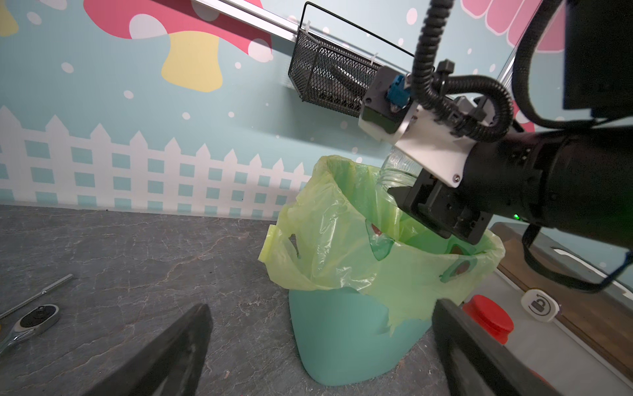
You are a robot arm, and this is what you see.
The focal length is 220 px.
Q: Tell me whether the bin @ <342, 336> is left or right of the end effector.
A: My answer: right.
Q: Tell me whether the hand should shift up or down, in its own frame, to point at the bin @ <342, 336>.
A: It's down.
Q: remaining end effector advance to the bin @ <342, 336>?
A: Approximately 3.9 in.
